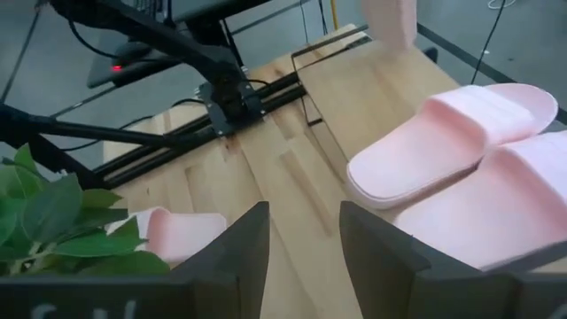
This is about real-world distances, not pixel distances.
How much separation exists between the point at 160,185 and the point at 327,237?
38.7 cm

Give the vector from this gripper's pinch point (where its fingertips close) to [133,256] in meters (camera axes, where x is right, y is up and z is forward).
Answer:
(-0.075, -0.023, 0.015)

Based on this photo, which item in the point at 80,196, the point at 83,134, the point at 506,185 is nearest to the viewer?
the point at 80,196

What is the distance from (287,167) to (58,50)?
12.591 feet

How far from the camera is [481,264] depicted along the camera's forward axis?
0.817 ft

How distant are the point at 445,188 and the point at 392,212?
0.062 meters

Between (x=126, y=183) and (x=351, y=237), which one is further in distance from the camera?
(x=126, y=183)

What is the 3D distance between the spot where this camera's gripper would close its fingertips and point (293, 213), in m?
0.419

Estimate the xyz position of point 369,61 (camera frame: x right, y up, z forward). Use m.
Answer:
(0.150, 0.168, 0.482)

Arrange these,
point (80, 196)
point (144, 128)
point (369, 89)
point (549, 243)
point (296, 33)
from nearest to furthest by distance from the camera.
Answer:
point (80, 196) < point (549, 243) < point (369, 89) < point (144, 128) < point (296, 33)

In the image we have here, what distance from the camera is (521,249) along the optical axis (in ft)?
0.814

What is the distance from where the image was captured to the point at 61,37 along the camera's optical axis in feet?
11.179

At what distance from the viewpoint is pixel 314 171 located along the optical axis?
1.841ft

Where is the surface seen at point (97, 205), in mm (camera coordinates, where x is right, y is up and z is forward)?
(-103, -25, 159)

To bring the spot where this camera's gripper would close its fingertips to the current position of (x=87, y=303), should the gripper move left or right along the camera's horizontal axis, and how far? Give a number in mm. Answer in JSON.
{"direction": "left", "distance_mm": 34}

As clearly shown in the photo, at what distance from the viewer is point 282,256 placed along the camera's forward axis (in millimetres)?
480

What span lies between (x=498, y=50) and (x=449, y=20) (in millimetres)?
446

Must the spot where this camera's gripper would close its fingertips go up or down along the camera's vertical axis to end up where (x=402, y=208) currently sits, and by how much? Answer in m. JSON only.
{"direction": "down", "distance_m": 0.032}

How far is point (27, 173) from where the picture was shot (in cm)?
13.2

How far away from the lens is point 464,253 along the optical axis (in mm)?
258

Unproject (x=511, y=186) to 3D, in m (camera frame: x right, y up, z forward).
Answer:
(0.223, -0.025, 0.274)

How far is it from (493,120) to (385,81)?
0.602 feet

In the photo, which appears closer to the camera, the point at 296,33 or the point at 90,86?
the point at 90,86

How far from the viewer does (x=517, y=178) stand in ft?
0.882

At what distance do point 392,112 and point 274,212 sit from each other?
0.879 feet

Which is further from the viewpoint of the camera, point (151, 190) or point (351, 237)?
point (151, 190)

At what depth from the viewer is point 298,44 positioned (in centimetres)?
226.6
